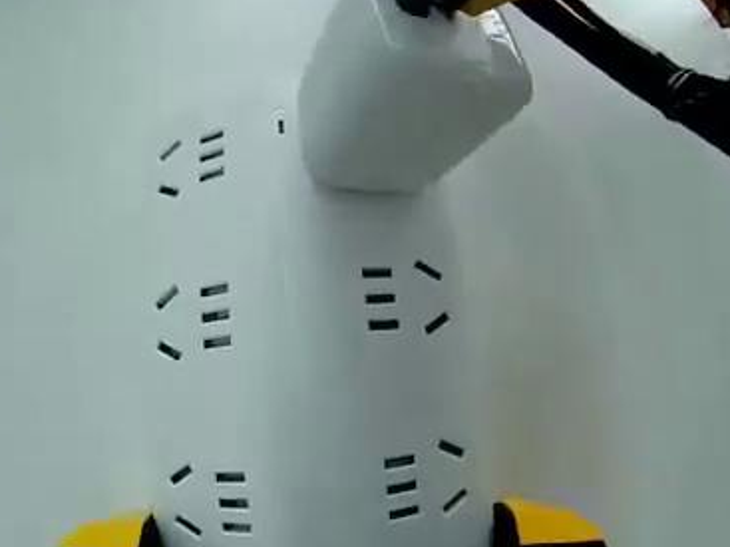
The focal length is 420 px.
1. What's the distance from my viewpoint to the white desk at pixel [659, 337]? Measure in metres.
0.142 m
2. What distance separates the white power strip at pixel [301, 357] from the camera? Measure in metres.
0.097 m
3. What's the distance to the white charger at pixel [412, 98] from the camera position? Measure in metres.
0.075 m
4. What depth would a depth sensor at the camera report for the spot at pixel [496, 476]? Measure in metres.
0.121 m
5. Is the spot at pixel [40, 223] out past 0.2 m from the camera? Return a boolean.
false
6. Are the camera and the spot at pixel [567, 66] separated by more than 0.08 m? Return a boolean.
true
7. Is the spot at pixel [613, 297] more distant from the camera than 0.35 m? Return a boolean.
false
